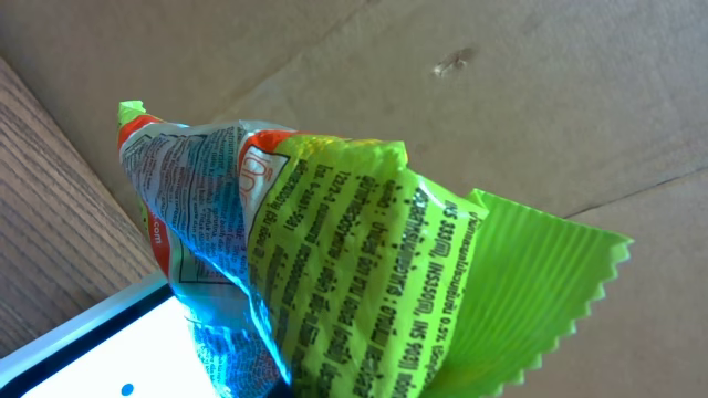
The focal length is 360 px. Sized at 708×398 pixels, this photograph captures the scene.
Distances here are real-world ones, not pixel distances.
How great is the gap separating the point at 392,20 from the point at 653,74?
124mm

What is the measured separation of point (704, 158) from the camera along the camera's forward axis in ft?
0.56

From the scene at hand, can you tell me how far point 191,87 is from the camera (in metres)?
0.22

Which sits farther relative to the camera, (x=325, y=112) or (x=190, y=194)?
(x=325, y=112)

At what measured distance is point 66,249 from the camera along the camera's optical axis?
8.29 inches

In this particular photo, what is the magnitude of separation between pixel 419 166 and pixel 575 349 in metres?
0.15

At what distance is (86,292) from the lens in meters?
0.21

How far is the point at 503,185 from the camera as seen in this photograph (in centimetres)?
19.8

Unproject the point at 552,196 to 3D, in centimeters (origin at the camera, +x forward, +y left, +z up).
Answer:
(19.4, -11.0, 0.1)

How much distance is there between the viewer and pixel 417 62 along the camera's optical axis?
7.30 inches

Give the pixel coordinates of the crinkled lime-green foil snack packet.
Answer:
(365, 254)

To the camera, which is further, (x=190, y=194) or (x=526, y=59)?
(x=526, y=59)

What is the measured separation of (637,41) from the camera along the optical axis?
0.524 ft

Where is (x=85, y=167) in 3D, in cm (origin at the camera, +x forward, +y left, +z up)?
(24.1, 18.0, 2.0)

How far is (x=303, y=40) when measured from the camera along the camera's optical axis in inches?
7.69

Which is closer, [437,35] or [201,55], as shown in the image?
[437,35]

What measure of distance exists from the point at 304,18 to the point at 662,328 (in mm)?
268

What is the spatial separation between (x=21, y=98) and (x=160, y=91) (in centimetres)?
8.9
